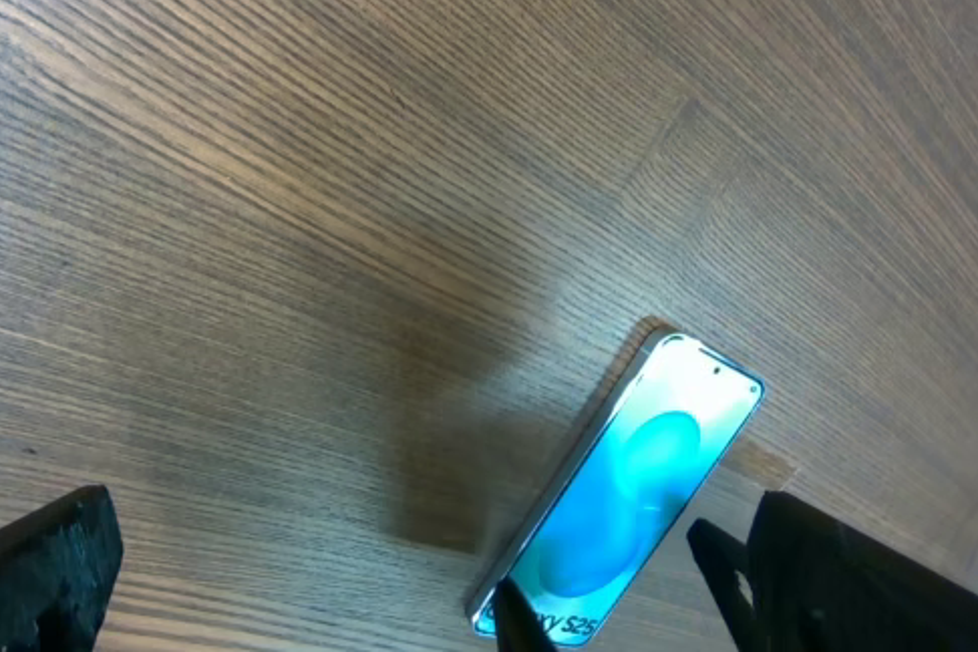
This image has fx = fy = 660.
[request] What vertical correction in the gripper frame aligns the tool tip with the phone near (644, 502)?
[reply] down: 12.7 centimeters
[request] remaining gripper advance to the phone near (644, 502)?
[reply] about 13.7 centimeters
